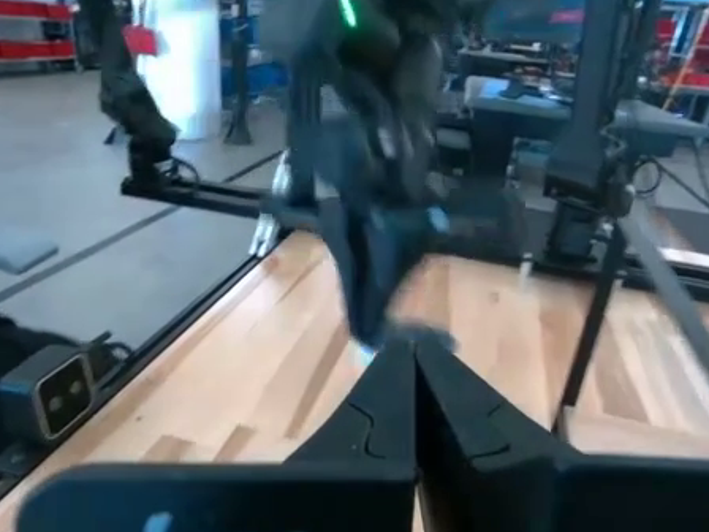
### Pick the nearer of the spot at (122, 86) and the spot at (181, 520).
spot at (181, 520)

### Is the spot at (494, 396) nearer the camera than the spot at (334, 404), or is it the reverse?
spot at (494, 396)

### Work out how far the spot at (109, 380) is from the camera's viewpoint. Measure in cm. Digits only.
39.2

### Tell me the depth offset from the spot at (201, 376) to the spot at (106, 97). Measure in cm. Digits only.
29.3

